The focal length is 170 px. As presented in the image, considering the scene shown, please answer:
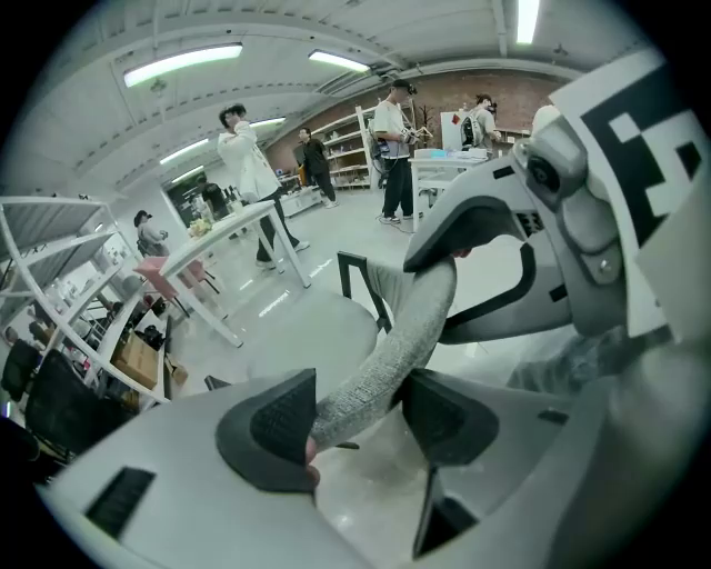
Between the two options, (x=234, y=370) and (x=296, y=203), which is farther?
(x=296, y=203)

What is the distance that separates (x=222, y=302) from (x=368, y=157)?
165.31 inches

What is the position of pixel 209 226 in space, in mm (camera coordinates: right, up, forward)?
(-945, 381, 832)

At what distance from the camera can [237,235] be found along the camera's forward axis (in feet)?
11.80

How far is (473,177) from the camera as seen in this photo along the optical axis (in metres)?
0.09

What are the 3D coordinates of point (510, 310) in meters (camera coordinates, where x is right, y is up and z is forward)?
(0.086, -0.014, 0.074)

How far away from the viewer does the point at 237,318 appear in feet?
4.46

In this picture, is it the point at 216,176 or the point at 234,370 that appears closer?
the point at 234,370

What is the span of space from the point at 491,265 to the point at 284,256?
2274 millimetres

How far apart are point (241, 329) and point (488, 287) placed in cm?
199.8

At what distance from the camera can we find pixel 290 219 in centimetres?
338.7

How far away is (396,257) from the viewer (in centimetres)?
155.0

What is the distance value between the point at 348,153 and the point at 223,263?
3.91 meters

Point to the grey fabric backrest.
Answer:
[389,343]

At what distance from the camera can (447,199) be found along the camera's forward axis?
0.11 meters

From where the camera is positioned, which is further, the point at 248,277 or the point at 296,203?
the point at 296,203

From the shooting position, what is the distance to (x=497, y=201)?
78 millimetres

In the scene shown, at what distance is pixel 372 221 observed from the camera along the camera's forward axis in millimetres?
2320
